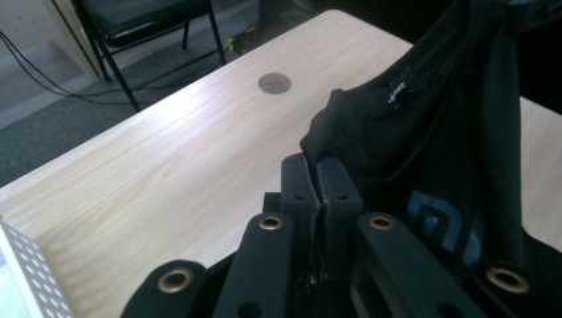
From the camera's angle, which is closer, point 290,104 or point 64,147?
point 290,104

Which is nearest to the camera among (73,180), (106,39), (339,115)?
(339,115)

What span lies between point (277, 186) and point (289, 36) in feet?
0.948

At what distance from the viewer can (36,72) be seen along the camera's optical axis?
1271 mm

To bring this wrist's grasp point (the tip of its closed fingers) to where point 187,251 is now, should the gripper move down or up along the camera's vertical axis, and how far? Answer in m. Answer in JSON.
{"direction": "down", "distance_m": 0.084}

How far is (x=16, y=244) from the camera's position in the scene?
0.805 feet

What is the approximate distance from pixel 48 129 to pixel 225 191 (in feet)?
3.960

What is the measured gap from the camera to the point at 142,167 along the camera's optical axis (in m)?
0.335

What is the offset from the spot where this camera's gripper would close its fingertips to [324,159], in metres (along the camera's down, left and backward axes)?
(-0.007, -0.007, -0.001)

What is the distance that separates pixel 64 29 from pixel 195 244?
4.207 feet

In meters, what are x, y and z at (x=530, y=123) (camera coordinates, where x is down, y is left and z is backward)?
(-0.051, -0.356, -0.407)

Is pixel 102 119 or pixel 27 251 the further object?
pixel 102 119

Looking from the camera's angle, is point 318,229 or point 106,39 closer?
point 318,229

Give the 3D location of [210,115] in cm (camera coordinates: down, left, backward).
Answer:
(-5.8, 9.5, -38.4)

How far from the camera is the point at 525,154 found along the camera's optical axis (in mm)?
375

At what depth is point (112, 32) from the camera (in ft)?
2.978

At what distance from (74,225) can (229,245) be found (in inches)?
6.37

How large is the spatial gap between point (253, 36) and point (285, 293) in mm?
1371

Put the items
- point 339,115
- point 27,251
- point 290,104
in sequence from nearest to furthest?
point 339,115, point 27,251, point 290,104

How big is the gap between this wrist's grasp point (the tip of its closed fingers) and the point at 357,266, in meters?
0.046

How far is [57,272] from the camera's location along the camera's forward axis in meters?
0.268

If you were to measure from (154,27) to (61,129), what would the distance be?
1.914ft

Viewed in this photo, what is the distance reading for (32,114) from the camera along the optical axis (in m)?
1.168

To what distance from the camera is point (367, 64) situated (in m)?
0.466

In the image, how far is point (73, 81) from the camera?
127.3 centimetres

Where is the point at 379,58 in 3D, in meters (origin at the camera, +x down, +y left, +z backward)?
(-0.167, -0.163, -0.476)

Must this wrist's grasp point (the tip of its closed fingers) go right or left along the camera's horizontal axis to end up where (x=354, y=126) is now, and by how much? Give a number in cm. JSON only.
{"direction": "right", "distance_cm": 3.3}
